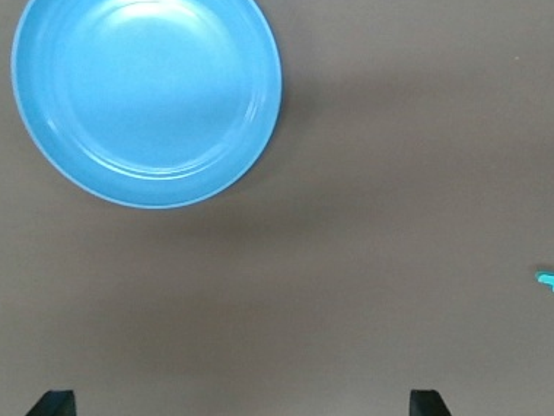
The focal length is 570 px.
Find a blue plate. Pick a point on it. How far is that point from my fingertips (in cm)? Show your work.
Where the fingertips would meet: pixel (244, 402), depth ≈ 16.4 cm
Blue plate: pixel (147, 76), depth ≈ 43.6 cm
Ahead = object depth - fingertip depth = 43.6 - 16.4 = 27.2 cm
Right of the fingertips ≈ -9.2 cm
Down from the fingertips ≈ -14.9 cm
Distance = √(ahead² + right² + down²) = √(27.2² + (-9.2)² + (-14.9)²) = 32.3 cm
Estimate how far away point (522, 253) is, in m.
0.513
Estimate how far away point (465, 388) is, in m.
0.559
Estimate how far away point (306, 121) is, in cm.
46.0
